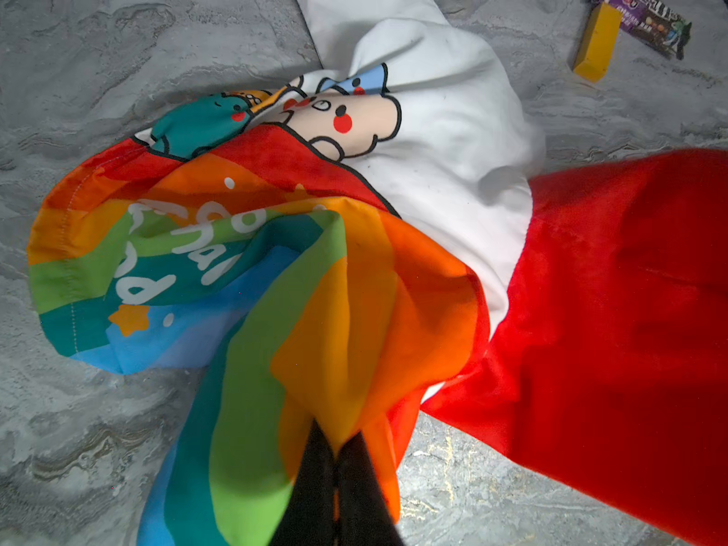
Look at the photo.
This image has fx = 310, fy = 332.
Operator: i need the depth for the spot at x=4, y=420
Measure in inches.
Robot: 8.0 in
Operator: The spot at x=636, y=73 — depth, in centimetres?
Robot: 38.3 cm
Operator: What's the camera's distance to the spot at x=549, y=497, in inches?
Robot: 11.2 in
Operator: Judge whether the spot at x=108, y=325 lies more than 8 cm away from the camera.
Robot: yes
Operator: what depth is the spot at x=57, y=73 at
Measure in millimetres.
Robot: 239 mm
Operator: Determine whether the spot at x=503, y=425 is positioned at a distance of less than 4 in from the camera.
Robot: no
